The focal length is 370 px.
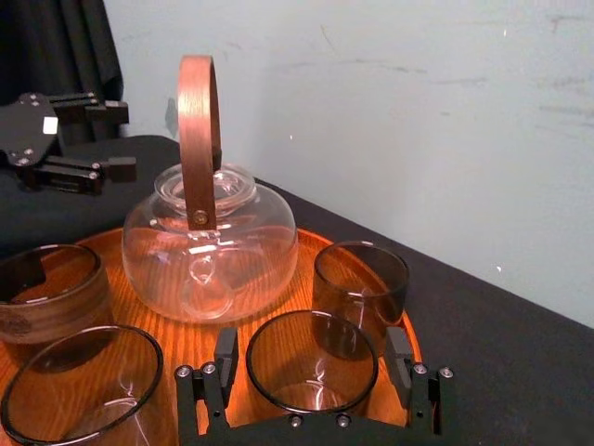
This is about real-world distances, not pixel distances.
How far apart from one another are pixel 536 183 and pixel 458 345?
0.491 feet

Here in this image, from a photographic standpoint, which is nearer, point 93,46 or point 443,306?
point 443,306

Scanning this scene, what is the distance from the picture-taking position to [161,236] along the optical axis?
25.9 centimetres

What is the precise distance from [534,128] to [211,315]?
0.291 m

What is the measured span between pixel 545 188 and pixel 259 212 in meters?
0.235

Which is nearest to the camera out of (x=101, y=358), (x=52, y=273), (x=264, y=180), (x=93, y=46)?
(x=101, y=358)

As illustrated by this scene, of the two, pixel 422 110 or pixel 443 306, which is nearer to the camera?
pixel 443 306

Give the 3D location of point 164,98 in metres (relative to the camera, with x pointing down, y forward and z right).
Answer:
(-0.263, 0.732, -0.270)

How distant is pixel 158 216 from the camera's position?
0.269 metres

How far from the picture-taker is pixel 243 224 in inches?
10.49

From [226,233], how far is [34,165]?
13.9 centimetres

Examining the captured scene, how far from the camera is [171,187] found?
28.1cm

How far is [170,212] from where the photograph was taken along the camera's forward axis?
10.48 inches

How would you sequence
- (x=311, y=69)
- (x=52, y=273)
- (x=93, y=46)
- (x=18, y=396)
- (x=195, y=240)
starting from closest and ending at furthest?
(x=18, y=396), (x=195, y=240), (x=52, y=273), (x=311, y=69), (x=93, y=46)

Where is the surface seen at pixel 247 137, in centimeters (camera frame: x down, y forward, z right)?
(-14.2, 57.1, -8.1)

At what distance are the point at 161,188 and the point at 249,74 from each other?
31.2 cm

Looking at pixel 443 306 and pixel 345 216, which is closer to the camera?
pixel 443 306

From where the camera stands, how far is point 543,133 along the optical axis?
11.32 inches

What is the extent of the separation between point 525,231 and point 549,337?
3.52 inches

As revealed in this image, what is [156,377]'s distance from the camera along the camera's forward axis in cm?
17.1

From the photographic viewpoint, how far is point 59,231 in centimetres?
40.6

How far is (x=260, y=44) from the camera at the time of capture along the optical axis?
49.0 centimetres

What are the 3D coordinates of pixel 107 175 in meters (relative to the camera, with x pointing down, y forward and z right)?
(-0.040, 0.270, -0.142)
